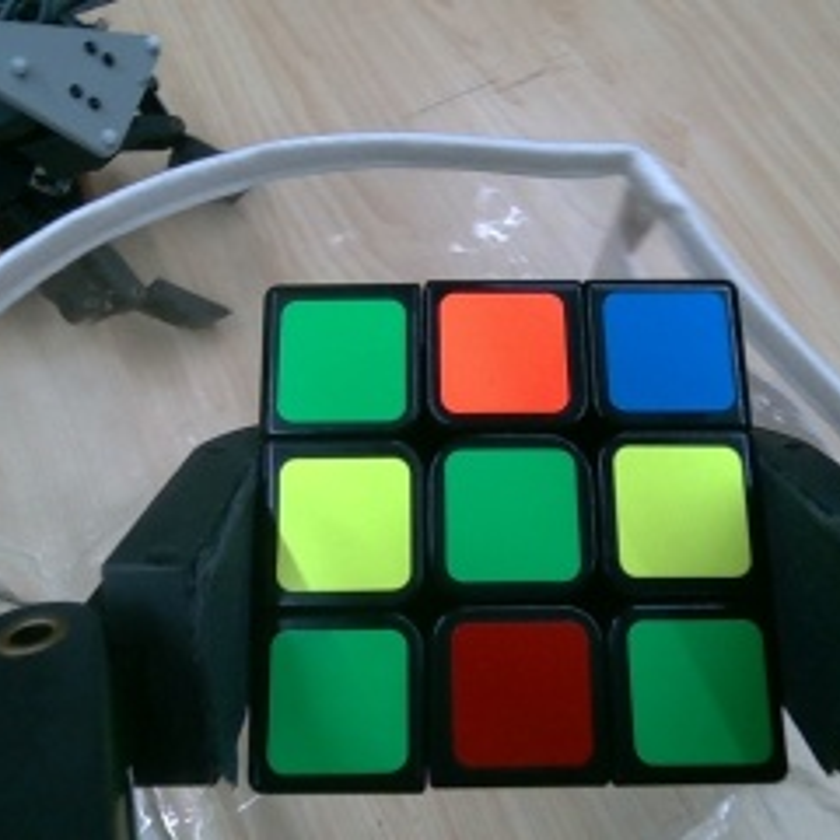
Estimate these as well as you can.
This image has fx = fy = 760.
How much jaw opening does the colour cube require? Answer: 5.6 centimeters
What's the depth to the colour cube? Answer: 8.3 centimeters
